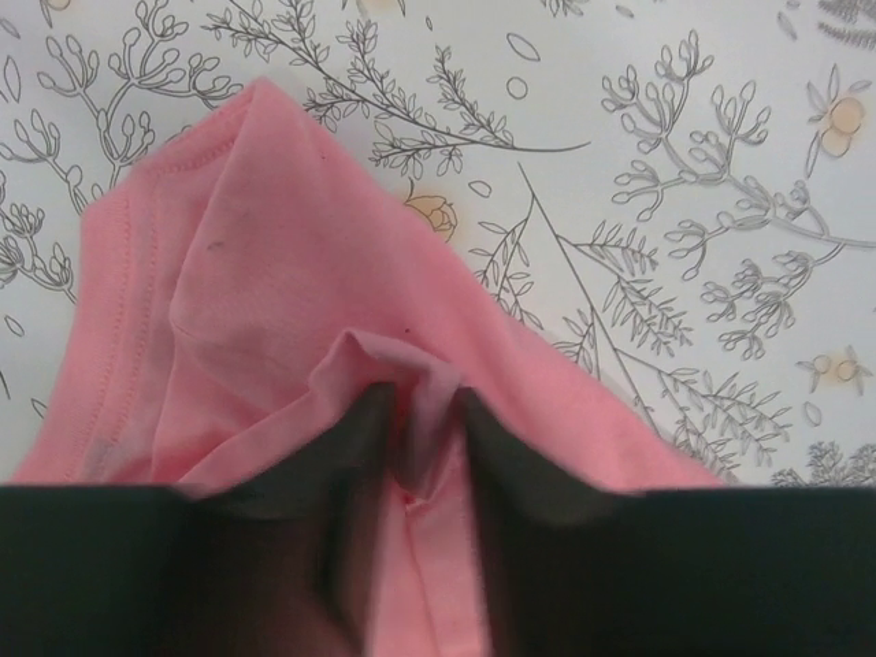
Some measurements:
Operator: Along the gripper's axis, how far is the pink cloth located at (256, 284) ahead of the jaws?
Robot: Approx. 2.3 cm
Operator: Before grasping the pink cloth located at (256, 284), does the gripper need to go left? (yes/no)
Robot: Yes
